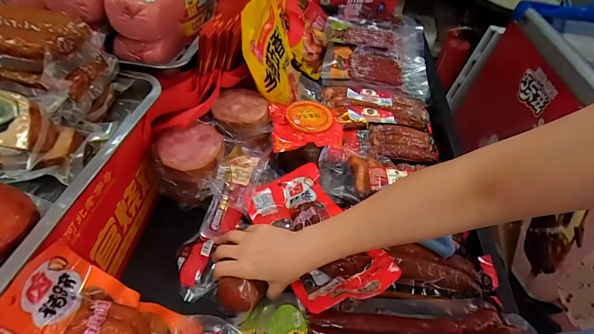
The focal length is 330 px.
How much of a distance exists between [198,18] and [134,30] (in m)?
0.14

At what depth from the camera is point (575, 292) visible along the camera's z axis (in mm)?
897

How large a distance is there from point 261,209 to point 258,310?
145mm

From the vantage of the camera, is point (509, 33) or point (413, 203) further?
point (509, 33)

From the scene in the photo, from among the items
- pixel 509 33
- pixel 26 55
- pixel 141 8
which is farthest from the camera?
pixel 509 33

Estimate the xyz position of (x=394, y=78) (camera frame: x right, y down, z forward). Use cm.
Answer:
(24.7, -22.5, 83.0)

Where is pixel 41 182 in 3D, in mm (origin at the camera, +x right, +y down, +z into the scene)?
(-264, 16, 337)

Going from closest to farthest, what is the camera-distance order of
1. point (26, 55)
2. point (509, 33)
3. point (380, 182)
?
point (26, 55) < point (380, 182) < point (509, 33)

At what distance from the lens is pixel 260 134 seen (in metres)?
0.55

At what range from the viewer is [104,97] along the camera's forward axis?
40.0 centimetres

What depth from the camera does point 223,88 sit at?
1.848 ft

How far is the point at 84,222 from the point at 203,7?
386 mm

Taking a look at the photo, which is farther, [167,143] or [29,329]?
[167,143]

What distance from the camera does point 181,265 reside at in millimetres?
475

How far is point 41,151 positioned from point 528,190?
1.457ft

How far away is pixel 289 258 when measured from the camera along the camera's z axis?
1.279 feet

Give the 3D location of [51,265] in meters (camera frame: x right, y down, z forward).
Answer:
(-0.234, 0.094, 0.312)

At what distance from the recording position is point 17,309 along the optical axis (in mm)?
267

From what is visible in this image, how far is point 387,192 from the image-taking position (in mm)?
346

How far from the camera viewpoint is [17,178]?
1.034 ft

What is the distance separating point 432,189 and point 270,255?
0.657ft

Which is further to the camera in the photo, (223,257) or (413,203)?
(223,257)

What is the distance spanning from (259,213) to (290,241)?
0.12m
